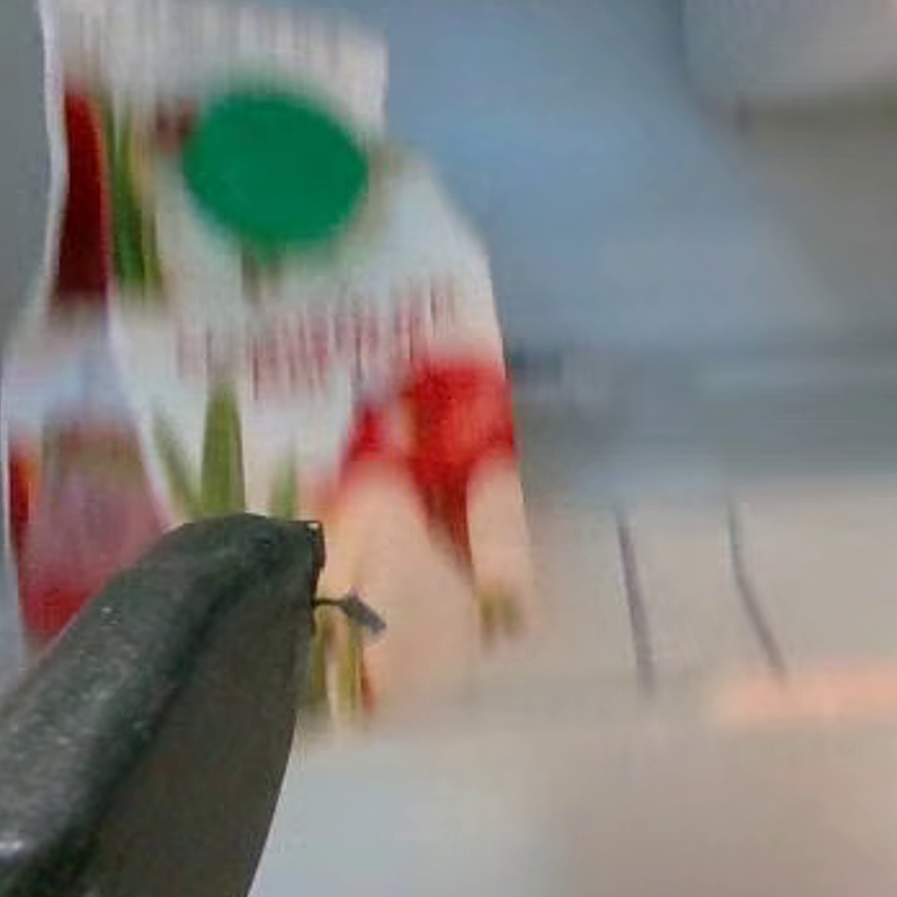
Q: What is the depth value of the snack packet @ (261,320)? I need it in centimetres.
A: Estimated at 16 centimetres.
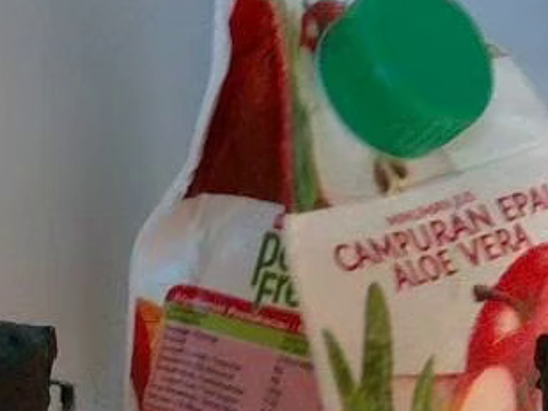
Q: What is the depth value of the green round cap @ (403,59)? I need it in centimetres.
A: Estimated at 10 centimetres.
